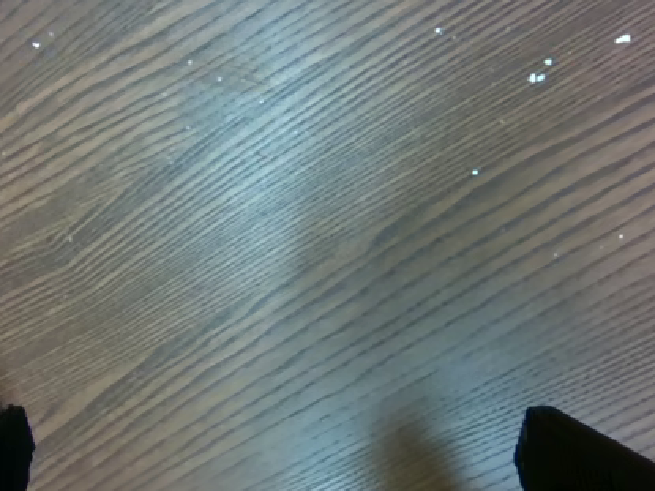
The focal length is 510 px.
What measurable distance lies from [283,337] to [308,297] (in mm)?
28

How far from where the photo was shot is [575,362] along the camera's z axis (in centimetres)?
29.8

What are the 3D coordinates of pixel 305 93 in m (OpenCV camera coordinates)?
(-0.012, -0.081, 0.275)

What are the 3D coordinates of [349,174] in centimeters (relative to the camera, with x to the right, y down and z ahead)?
(1.1, -3.9, 28.2)

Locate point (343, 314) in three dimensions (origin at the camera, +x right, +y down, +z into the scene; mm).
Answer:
(8, 40, 295)

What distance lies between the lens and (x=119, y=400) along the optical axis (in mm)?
306

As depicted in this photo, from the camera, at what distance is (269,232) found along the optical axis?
0.945 feet

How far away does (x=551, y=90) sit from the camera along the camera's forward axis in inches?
10.80

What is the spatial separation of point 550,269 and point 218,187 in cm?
18.6

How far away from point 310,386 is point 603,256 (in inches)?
6.85

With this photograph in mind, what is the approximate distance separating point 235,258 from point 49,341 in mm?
132

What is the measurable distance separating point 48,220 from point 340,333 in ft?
0.61

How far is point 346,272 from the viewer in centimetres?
29.1

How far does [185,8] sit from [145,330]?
0.18 meters

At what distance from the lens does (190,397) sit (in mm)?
305

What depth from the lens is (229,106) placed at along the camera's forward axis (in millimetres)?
276

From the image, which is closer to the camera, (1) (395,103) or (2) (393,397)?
(1) (395,103)

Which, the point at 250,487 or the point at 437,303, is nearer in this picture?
the point at 437,303

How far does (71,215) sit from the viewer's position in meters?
0.29

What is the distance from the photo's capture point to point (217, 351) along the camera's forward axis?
0.30m

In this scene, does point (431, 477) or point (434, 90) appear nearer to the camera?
point (434, 90)
